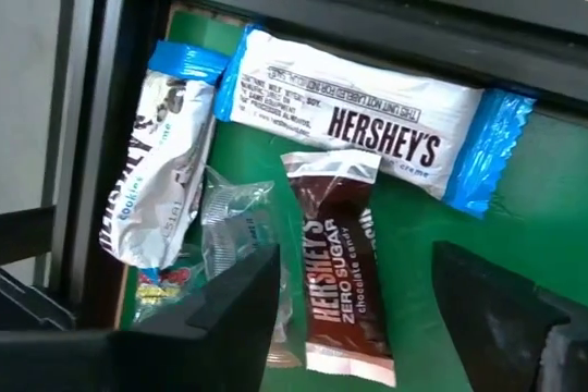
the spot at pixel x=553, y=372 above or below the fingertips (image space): below
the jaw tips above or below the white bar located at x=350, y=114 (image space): below
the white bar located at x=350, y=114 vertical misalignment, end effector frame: up by 4 centimeters
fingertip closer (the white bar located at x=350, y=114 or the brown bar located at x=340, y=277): the brown bar
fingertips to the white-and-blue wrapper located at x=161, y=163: 8 centimeters
